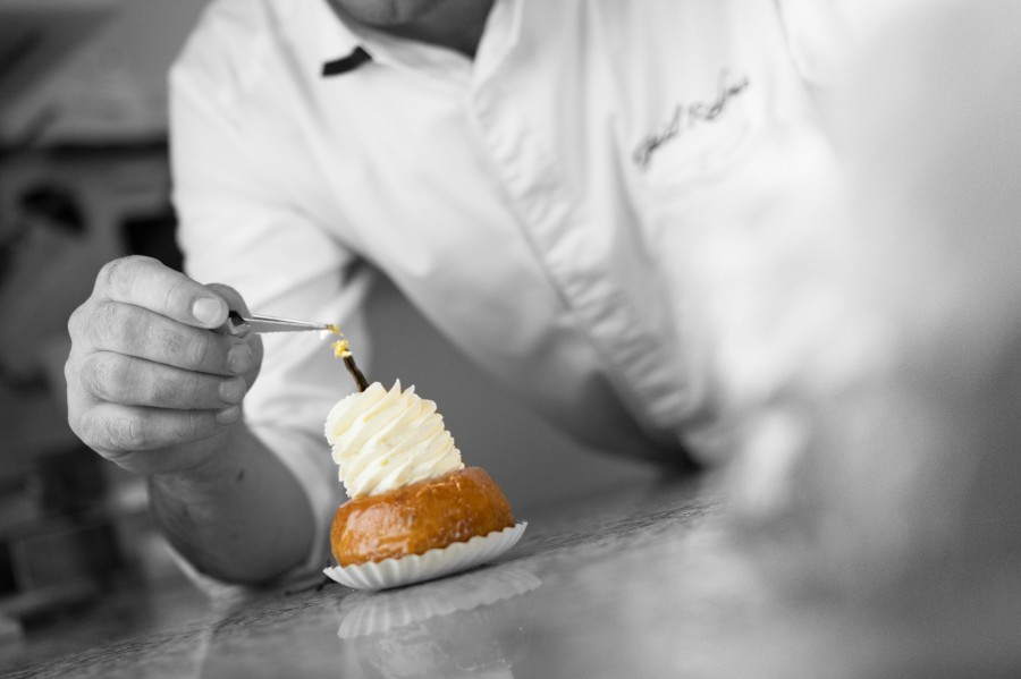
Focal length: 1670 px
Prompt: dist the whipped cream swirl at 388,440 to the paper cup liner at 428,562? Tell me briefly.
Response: Roughly 2.3 in in a straight line.

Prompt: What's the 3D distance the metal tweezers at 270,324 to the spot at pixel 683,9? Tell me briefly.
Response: Approximately 13.7 in.

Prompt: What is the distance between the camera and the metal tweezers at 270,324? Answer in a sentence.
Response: That's 29.9 in.

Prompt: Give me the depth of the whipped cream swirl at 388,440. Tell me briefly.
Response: Depth: 27.3 in.

